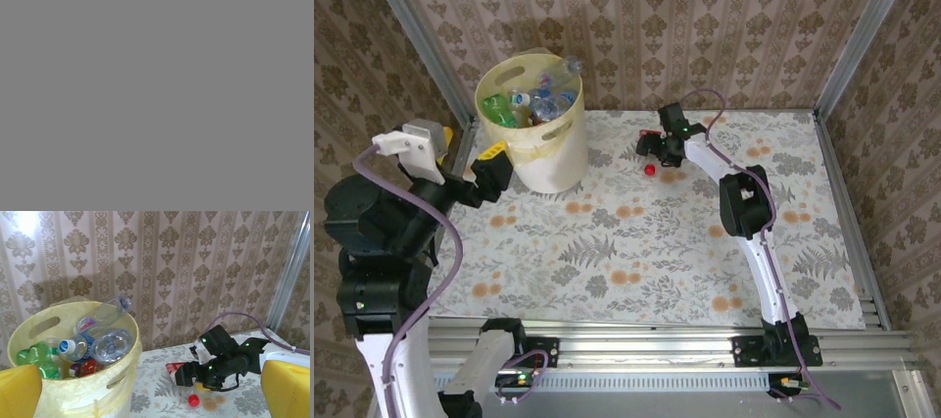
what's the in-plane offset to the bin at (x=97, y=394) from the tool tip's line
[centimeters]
8.5 centimeters to the left; 25.8 centimeters down
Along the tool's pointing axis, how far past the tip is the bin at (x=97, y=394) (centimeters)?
approx. 20.0 centimeters
